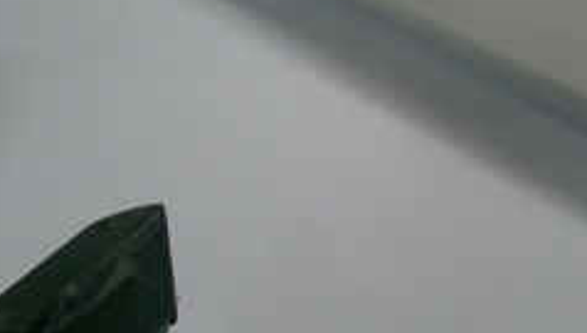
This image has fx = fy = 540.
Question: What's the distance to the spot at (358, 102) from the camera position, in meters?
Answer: 0.259 meters.

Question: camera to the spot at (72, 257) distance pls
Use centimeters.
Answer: 7.7 centimeters.

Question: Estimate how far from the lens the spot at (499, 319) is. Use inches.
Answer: 7.0 inches.

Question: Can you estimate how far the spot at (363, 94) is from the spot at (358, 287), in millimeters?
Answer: 105 millimeters.

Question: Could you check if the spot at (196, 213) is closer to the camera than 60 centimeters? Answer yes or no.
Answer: Yes.

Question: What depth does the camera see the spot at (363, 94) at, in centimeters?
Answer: 26.2 centimeters.

